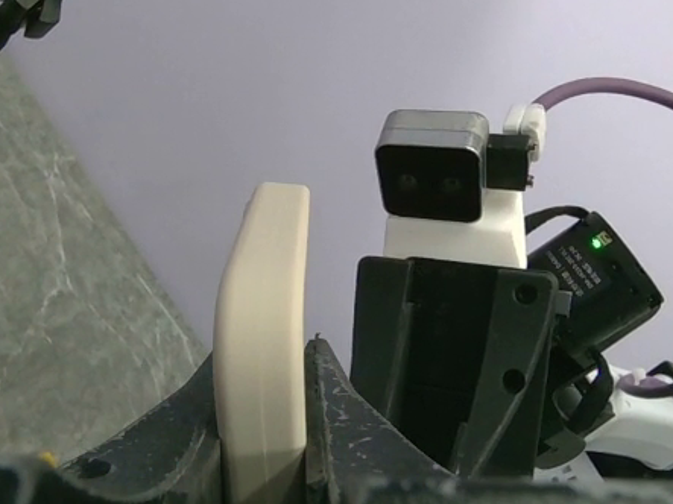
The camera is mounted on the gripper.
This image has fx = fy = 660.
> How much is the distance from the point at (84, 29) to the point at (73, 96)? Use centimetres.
roughly 8.7 cm
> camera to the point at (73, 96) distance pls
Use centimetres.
roughly 85.7 cm
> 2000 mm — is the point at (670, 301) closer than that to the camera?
yep
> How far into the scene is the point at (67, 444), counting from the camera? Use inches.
roughly 20.6 in
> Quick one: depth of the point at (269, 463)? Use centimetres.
roughly 8.6 cm
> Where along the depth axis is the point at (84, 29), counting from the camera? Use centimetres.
roughly 84.3 cm
